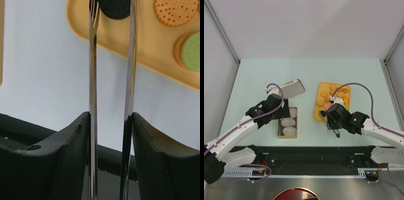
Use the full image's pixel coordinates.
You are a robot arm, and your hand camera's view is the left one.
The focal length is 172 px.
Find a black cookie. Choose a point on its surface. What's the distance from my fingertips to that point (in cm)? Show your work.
Where the fingertips would meet: pixel (110, 115), depth ~ 14.9 cm
Black cookie: pixel (114, 3), depth ~ 19.2 cm
Forward = object depth - fingertip depth = 19.2 - 14.9 = 4.3 cm
Right of the fingertips ~ 0.4 cm
Down from the fingertips ~ -12.1 cm
Total distance = sqrt(forward**2 + right**2 + down**2) = sqrt(4.3**2 + 0.4**2 + (-12.1)**2) = 12.8 cm
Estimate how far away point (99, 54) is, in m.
0.23
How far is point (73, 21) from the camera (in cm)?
21.7
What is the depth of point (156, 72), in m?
0.21
